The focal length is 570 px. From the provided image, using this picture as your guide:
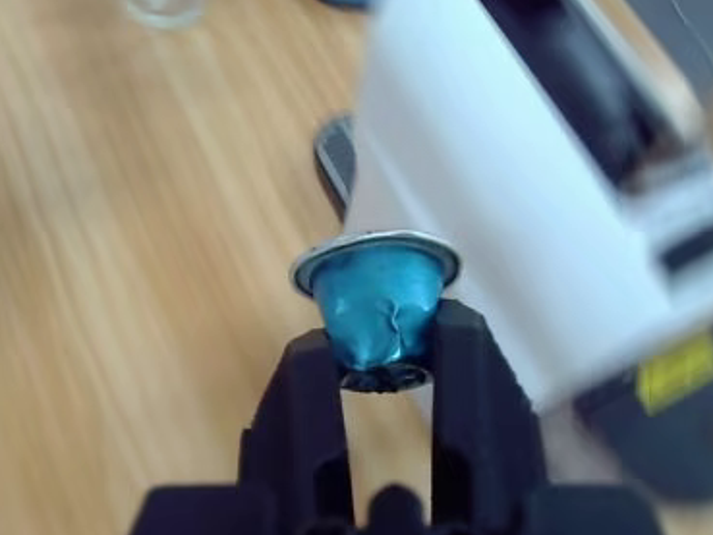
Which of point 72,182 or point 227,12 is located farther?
point 227,12

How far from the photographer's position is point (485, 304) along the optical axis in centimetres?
26.9

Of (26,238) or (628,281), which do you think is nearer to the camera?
(628,281)

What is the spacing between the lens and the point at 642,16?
6.293 feet

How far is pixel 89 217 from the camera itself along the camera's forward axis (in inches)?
16.50

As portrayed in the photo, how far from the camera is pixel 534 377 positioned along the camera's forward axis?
250 millimetres

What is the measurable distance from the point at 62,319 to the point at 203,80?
0.735 ft

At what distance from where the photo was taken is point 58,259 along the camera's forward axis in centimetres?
40.0

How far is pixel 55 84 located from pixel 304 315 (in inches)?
10.20

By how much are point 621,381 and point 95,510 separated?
29.9 centimetres

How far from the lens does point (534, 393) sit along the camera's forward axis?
0.252 metres

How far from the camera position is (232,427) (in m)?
0.365

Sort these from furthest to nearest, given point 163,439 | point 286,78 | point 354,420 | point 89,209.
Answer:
point 286,78, point 89,209, point 354,420, point 163,439

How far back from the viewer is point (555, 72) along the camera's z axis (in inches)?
9.39

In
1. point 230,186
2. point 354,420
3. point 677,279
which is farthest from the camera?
point 230,186

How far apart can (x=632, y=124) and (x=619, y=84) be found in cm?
2.0

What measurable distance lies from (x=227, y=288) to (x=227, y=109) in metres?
0.157

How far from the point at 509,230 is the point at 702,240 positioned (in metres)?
0.073

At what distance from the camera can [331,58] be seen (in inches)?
20.76

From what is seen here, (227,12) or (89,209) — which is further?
(227,12)

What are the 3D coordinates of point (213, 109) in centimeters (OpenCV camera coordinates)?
(-11.1, -12.2, 48.1)

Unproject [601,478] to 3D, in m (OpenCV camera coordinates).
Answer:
(0.106, 0.090, 0.232)

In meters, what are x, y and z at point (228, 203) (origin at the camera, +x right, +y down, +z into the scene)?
(-0.094, -0.046, 0.442)
